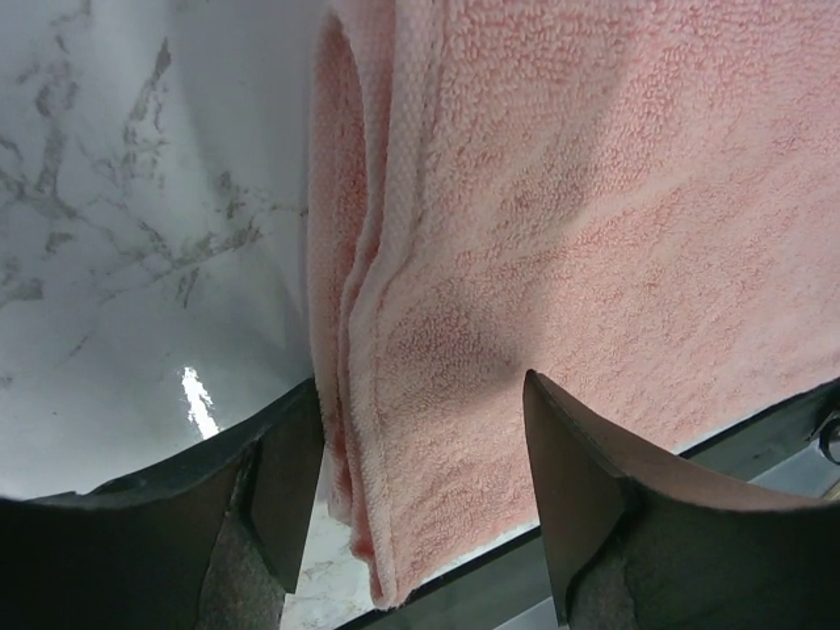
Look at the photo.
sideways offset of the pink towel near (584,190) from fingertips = 39 mm right
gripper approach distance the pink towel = 19 mm
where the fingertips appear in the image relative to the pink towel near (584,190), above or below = below
